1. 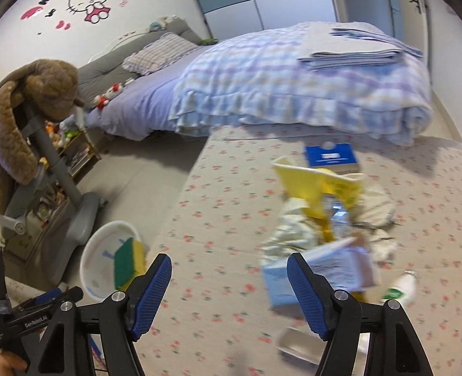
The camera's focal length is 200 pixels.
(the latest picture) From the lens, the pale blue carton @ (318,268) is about 15 centimeters away.
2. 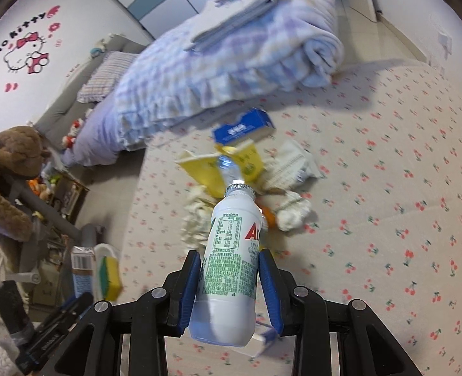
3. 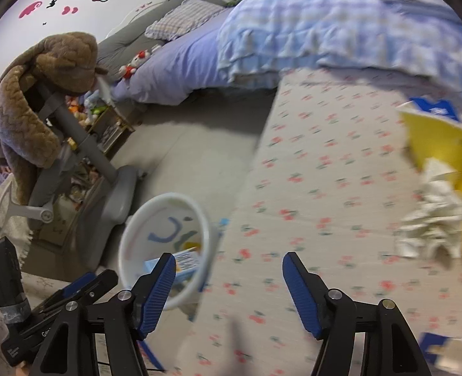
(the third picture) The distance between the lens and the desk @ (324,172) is 21 centimeters.
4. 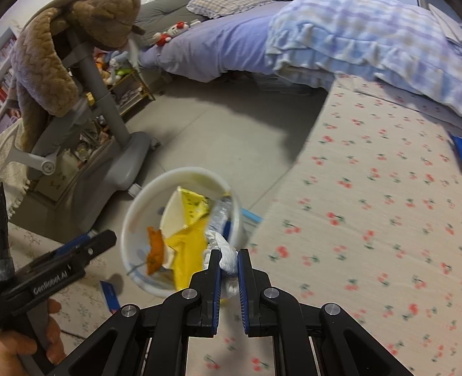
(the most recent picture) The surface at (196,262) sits 20 centimeters from the camera.
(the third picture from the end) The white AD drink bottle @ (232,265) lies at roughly 10 centimeters from the camera.
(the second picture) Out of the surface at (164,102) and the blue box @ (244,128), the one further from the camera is the surface at (164,102).
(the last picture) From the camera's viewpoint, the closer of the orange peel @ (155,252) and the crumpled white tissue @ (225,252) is the crumpled white tissue.
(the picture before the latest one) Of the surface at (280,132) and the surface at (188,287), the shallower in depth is the surface at (188,287).
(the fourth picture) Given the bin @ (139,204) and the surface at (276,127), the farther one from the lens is the surface at (276,127).
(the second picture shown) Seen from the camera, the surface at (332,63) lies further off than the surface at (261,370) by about 8 centimeters.
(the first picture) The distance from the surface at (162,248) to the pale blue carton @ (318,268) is 25 centimeters.
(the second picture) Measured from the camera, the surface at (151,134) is 51 centimeters away.
